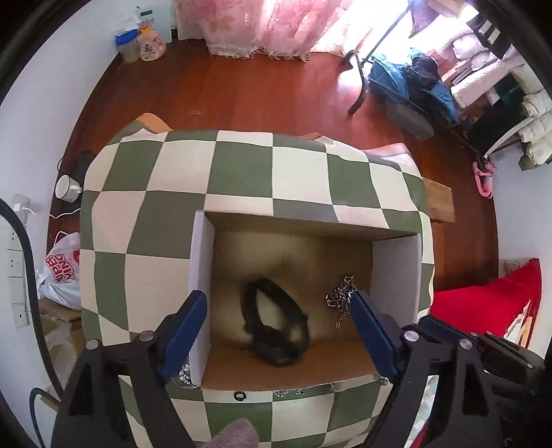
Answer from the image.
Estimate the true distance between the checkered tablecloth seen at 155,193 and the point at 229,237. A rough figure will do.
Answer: roughly 4 inches
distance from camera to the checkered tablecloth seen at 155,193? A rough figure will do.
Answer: roughly 8 inches
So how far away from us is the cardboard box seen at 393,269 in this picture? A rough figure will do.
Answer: roughly 7 inches
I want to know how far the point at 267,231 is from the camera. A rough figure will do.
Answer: roughly 8 inches
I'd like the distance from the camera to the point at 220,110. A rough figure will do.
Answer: roughly 28 inches
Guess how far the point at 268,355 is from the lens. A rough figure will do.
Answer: roughly 6 inches
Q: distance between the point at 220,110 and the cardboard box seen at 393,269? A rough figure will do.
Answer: roughly 32 inches
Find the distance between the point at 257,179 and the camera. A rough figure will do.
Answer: roughly 10 inches
